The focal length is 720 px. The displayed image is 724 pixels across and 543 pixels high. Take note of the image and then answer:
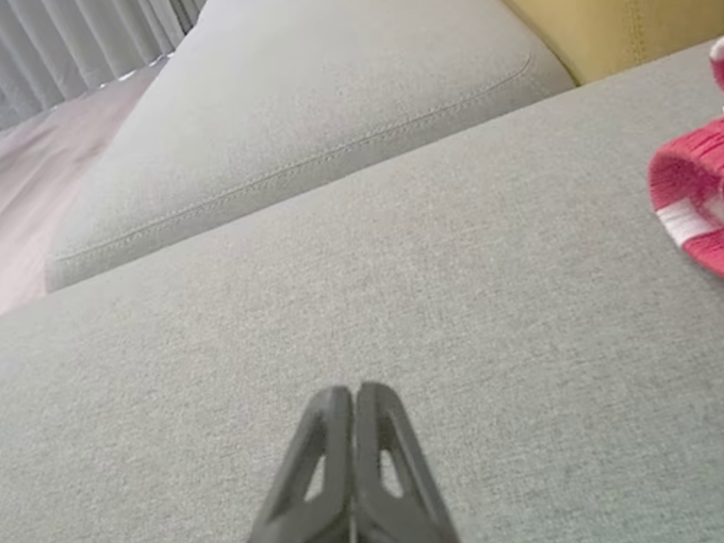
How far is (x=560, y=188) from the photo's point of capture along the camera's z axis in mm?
338

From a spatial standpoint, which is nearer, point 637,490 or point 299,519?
point 299,519

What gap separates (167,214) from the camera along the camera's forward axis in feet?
2.245

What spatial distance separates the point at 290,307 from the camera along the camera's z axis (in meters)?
0.338

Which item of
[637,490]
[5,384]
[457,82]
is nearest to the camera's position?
[637,490]

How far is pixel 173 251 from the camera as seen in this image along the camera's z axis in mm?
496

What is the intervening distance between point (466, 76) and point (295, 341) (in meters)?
0.430

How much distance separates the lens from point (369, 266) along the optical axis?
0.341 meters

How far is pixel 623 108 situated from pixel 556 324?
18.8 centimetres

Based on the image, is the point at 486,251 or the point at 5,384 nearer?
the point at 486,251

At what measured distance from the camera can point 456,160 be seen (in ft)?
1.374

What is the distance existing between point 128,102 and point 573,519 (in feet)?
10.603

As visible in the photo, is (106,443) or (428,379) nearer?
(428,379)

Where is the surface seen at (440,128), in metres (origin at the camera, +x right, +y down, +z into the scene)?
(0.068, -0.124, 0.647)

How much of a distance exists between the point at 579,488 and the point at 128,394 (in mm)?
215

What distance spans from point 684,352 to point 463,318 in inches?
3.24

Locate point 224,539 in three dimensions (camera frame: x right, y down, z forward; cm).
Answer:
(-4.7, 9.1, 23.3)

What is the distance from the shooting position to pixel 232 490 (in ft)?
0.823

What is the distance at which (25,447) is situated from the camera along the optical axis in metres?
0.327

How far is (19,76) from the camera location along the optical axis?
3829mm

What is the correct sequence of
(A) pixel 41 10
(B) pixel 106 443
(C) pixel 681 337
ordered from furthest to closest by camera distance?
1. (A) pixel 41 10
2. (B) pixel 106 443
3. (C) pixel 681 337

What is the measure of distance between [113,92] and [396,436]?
373.3cm

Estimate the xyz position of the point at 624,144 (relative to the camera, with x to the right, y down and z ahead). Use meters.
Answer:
(0.126, -0.060, 0.355)
